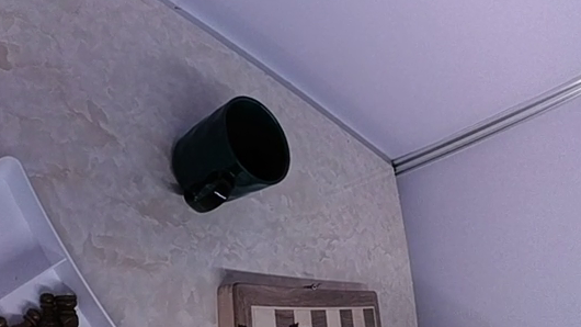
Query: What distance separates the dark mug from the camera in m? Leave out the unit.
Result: 0.407
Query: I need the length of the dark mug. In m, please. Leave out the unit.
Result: 0.116
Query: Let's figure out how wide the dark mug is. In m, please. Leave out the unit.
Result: 0.080
